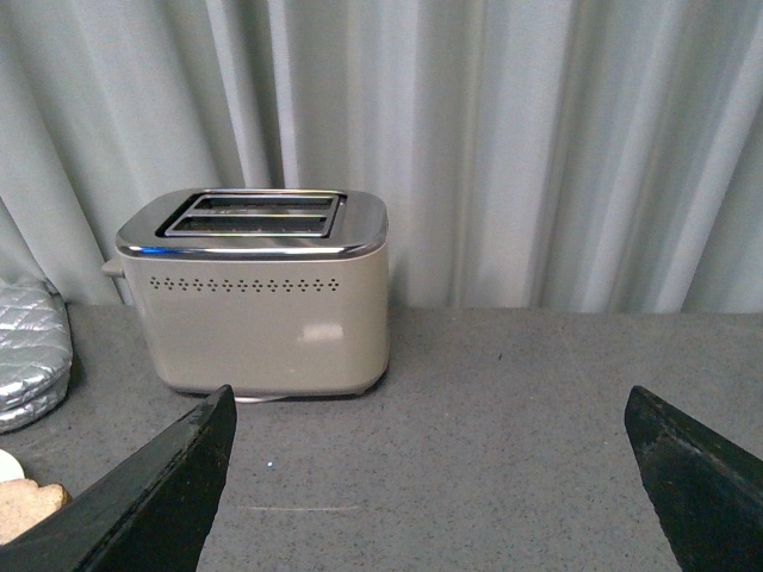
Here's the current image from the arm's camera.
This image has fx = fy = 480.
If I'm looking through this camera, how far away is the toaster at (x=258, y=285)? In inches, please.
16.4 in.
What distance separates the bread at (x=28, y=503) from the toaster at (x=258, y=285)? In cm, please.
24.8 cm.
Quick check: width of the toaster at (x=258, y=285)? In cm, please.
23.6 cm.
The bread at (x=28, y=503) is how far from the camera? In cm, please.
37.2 cm.
